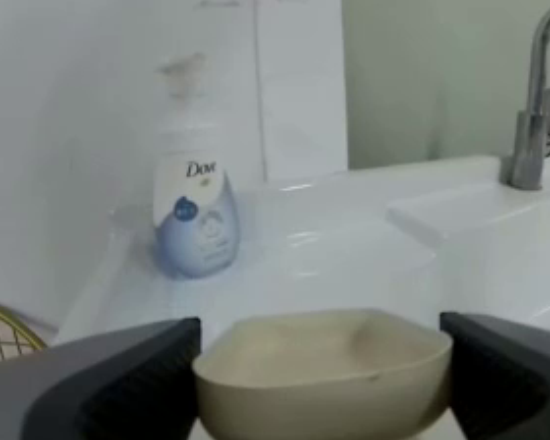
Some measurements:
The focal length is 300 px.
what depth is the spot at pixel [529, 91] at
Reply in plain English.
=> I'd say 28.2 centimetres.
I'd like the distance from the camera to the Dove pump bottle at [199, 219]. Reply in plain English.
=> It's about 21.1 centimetres away.
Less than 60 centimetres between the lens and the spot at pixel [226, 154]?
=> yes
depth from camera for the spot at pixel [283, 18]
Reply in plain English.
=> Its depth is about 26.3 centimetres.
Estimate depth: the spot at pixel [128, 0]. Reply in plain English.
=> It's roughly 23.5 centimetres from the lens.
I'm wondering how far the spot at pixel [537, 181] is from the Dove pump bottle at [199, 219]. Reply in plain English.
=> Somewhere around 41.6 centimetres.
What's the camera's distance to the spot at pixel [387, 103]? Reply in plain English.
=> Somewhere near 44.6 centimetres.
